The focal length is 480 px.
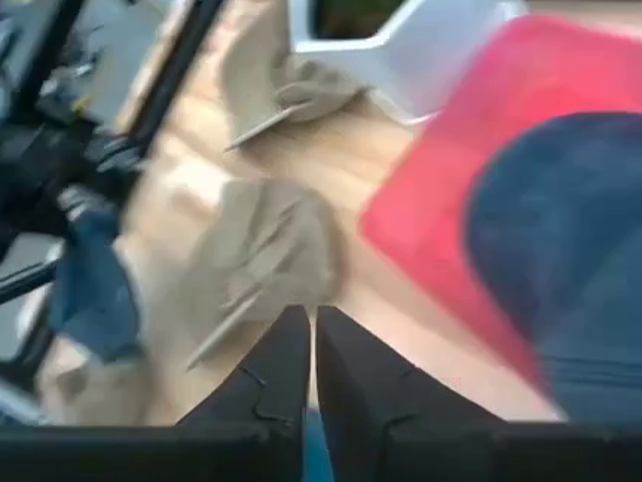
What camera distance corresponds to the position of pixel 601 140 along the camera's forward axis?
1.042 ft

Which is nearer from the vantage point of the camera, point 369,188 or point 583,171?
point 583,171

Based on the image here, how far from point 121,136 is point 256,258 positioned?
0.437 m

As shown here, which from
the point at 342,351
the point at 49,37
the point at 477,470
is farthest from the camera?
the point at 49,37

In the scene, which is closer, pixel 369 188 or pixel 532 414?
pixel 532 414

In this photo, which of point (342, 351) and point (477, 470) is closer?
point (477, 470)

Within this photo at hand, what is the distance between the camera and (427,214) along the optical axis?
0.401 m

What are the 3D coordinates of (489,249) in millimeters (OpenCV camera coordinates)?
(112, 6, 339)

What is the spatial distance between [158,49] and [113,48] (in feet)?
10.021

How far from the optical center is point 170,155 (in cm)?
71.3

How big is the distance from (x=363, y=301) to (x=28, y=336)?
68.2 centimetres

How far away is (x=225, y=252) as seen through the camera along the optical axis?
528 mm

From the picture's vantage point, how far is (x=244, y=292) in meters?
0.502

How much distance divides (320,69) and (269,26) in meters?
0.093

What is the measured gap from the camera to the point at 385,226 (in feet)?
1.251

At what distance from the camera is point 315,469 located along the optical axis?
15.85 inches

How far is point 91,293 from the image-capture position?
0.524 metres

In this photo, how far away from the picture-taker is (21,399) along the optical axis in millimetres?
726

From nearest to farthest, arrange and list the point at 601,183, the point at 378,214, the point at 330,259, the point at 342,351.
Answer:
the point at 342,351 → the point at 601,183 → the point at 378,214 → the point at 330,259

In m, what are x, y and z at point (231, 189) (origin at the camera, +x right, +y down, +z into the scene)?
(-0.104, -0.058, 0.543)

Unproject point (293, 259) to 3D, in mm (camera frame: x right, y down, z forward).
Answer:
(-28, 18, 471)

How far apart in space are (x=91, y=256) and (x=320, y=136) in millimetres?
293

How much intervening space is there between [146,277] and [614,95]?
0.559 metres
